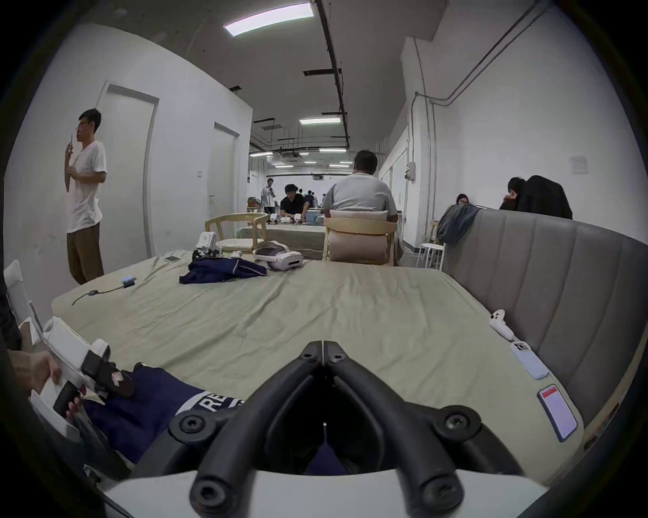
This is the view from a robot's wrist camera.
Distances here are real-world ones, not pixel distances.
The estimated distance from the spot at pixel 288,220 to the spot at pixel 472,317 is 2.902 m.
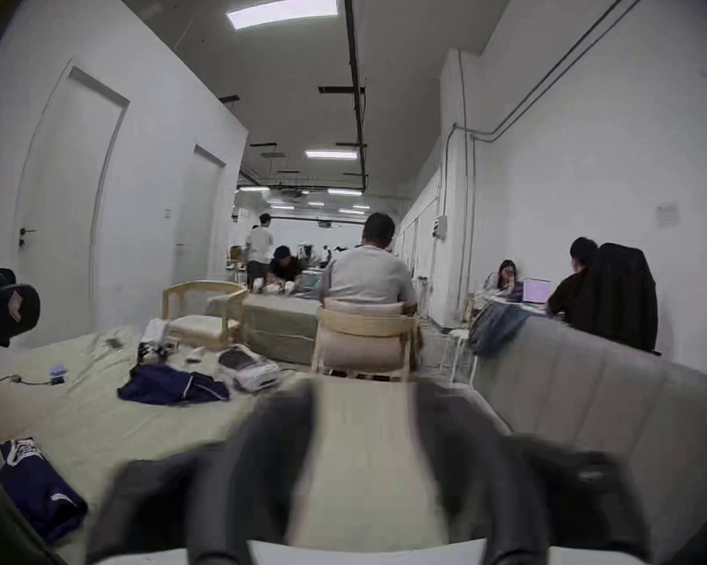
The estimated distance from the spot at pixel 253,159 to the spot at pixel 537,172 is 9.000 m.
